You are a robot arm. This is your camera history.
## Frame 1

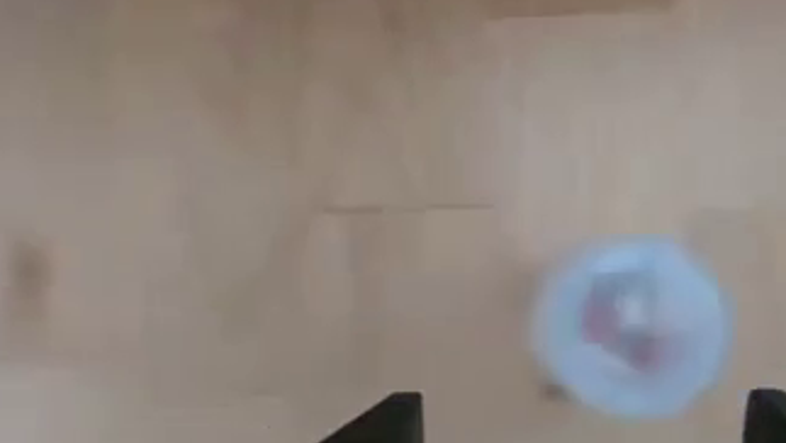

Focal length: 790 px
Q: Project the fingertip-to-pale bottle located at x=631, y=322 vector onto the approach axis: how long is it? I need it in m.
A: 0.078
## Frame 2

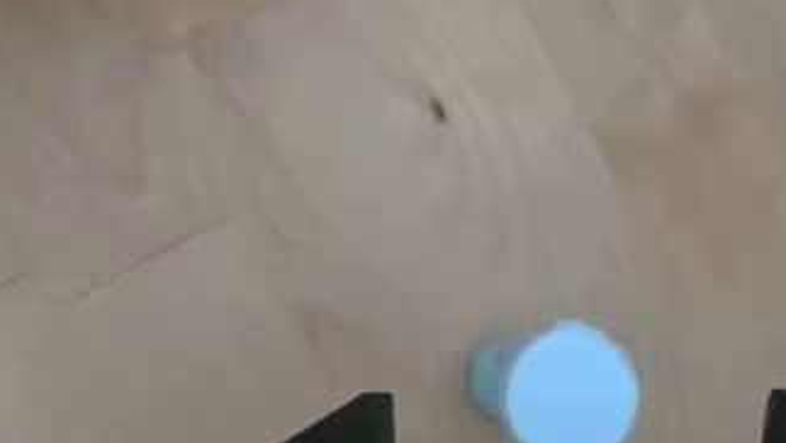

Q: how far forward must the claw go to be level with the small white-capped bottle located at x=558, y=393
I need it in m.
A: 0.034
